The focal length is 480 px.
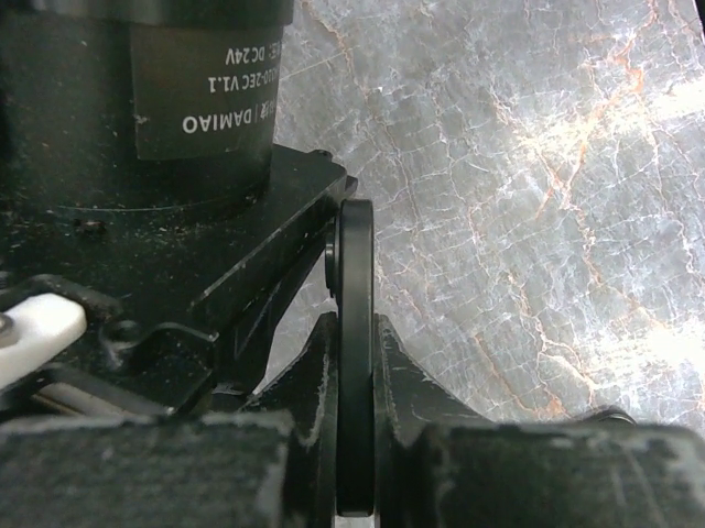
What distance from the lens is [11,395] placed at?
6.1cm

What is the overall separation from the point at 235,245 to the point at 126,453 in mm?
50

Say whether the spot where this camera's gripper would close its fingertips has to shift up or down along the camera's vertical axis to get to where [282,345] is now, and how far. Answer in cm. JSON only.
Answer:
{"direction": "down", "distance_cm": 4.0}

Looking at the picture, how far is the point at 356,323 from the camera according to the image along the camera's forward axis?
0.099 meters

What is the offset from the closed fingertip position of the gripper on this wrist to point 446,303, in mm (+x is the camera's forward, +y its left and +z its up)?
(166, -60, -7)

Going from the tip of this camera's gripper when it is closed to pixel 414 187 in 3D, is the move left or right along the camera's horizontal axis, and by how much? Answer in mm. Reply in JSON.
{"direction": "right", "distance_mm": 39}

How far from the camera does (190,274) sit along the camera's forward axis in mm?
72

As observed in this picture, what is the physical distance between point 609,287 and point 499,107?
0.134 metres

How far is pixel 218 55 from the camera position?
0.071m

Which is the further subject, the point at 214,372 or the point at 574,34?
the point at 574,34

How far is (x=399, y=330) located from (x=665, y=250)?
0.173 meters

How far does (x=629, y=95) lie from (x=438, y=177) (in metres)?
0.125

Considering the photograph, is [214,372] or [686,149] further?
[686,149]

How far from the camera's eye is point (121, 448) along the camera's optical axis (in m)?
0.034

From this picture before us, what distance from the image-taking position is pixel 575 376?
0.297 metres

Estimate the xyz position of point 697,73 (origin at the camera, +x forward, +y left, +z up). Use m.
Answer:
(0.274, -0.205, 0.114)

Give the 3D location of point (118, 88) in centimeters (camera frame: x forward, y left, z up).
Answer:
(6.6, 3.2, 2.4)

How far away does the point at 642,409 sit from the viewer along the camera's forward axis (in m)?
0.288

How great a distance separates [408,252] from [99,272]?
26.3 cm

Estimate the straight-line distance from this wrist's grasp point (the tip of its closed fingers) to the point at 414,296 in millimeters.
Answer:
176

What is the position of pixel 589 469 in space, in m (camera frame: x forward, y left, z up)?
(0.032, -0.016, -0.014)

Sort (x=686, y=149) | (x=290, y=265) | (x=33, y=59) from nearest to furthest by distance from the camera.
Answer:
(x=33, y=59) → (x=290, y=265) → (x=686, y=149)

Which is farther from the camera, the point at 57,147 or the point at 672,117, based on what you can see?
the point at 672,117

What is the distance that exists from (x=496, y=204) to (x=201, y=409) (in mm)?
272

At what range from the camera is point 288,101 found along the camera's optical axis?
1.111 ft

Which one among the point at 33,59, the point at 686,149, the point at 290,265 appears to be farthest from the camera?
the point at 686,149

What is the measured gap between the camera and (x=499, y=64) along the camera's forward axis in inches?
11.88
